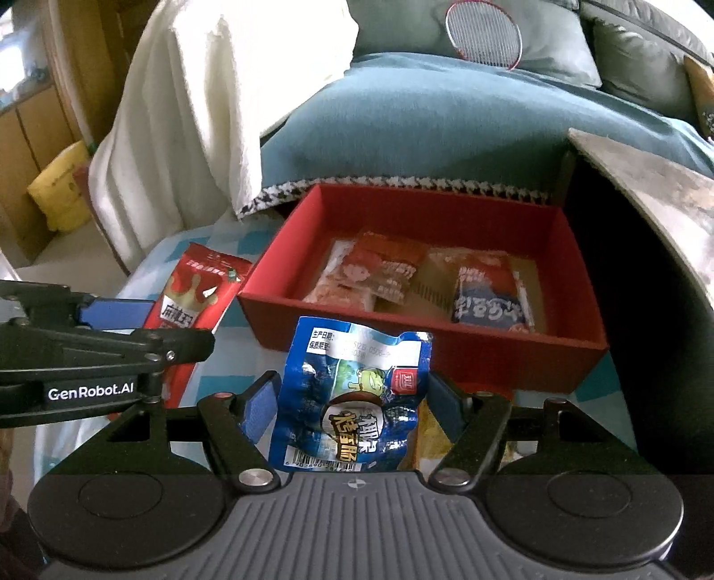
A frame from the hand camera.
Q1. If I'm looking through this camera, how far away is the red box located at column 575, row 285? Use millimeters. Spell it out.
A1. two hundred forty-seven millimetres

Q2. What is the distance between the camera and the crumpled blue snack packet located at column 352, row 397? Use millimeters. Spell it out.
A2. one hundred twenty-five millimetres

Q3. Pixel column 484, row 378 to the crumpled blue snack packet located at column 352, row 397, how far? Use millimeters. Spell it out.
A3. one hundred fifty-five millimetres

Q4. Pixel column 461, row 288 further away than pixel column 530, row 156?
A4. no

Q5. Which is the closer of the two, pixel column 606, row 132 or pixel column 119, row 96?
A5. pixel column 606, row 132

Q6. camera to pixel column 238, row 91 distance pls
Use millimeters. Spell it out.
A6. two hundred seventy-nine millimetres

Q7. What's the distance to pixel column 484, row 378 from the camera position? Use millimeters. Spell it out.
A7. two hundred forty-one millimetres

